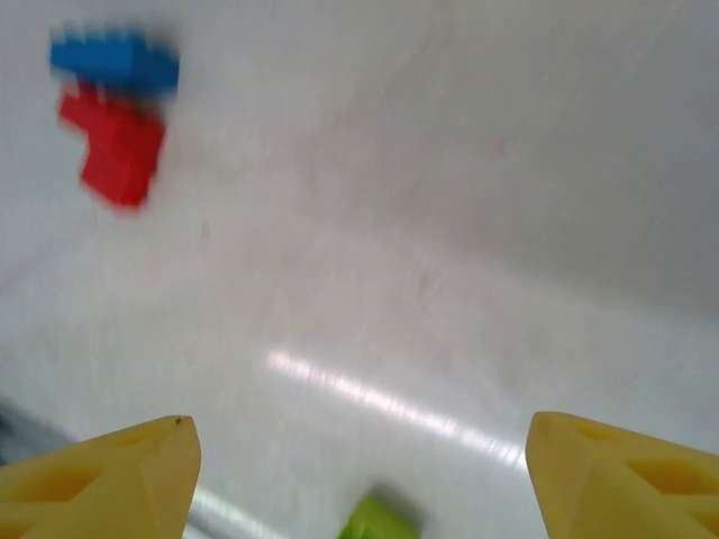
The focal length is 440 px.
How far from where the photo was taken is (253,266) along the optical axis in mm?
234

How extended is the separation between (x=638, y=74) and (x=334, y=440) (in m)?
0.204

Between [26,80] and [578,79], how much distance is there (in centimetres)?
34.4

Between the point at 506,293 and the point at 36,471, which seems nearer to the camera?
the point at 36,471

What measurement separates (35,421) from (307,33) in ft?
1.051

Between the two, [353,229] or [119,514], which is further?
[353,229]

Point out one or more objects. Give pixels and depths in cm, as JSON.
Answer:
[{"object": "green lego", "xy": [382, 519], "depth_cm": 19.9}, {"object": "blue lego", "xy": [112, 57], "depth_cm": 22.5}]

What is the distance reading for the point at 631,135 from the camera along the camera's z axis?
0.539 feet

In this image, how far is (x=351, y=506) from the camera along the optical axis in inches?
8.55

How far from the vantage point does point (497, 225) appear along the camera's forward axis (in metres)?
0.185

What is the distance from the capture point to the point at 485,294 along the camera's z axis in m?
0.188

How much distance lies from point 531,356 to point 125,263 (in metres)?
0.236

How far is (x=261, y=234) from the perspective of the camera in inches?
9.10

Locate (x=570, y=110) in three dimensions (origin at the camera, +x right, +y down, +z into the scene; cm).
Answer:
(8.5, -6.3, 17.2)

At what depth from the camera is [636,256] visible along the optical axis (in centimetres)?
16.5

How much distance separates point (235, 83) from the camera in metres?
0.233

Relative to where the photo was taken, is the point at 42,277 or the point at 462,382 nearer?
the point at 462,382

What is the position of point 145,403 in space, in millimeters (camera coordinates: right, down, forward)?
(-128, 82, 269)
